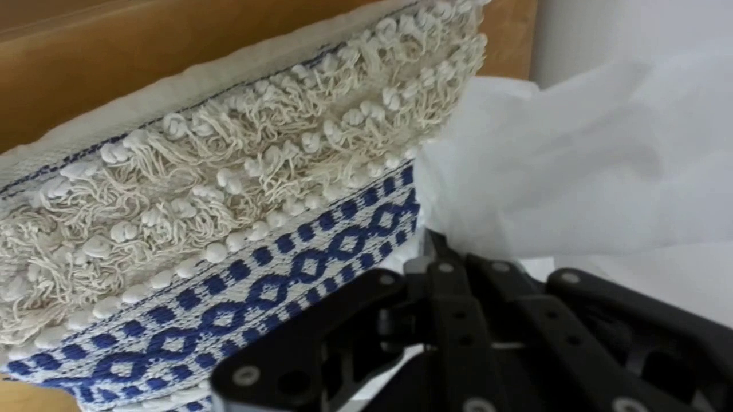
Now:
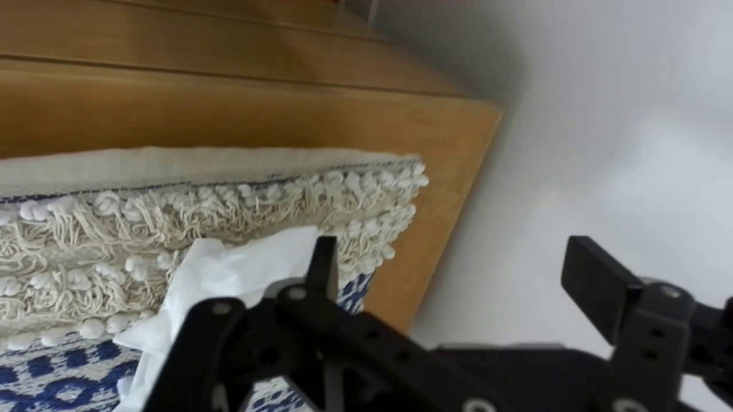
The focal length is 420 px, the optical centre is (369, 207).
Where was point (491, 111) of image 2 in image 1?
out of view
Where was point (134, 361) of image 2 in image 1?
[266, 276]
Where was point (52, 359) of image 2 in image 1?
[196, 290]
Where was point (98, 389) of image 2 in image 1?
[247, 309]
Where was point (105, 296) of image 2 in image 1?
[214, 217]
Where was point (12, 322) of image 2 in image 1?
[145, 264]
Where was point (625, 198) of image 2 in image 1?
out of view
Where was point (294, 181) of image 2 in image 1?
[346, 45]
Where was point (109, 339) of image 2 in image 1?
[235, 259]
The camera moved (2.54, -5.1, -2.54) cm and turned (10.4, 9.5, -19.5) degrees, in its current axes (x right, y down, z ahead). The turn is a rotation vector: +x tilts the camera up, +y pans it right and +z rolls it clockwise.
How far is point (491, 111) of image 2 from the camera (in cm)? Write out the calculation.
Same point in image 1: out of view, so can't triangulate
Depth ≈ 53.8 cm
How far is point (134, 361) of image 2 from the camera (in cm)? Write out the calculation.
Same point in image 1: (266, 276)
Lens distortion: small
Without the rotation = (266, 276) rotated by (-10.4, -9.5, 19.5) degrees = (150, 307)
Parallax in y = 307 - 361 = -54 px
Pixels from centre = 307 - 207 = 100 px
Depth = (focal length * move down - pixels from centre * move ahead) / parallax = (420 * (-5.1) - 100 * (-2.54)) / (-54) = (-2142 - (-254)) / (-54) = -1888 / (-54) = 35.0 cm
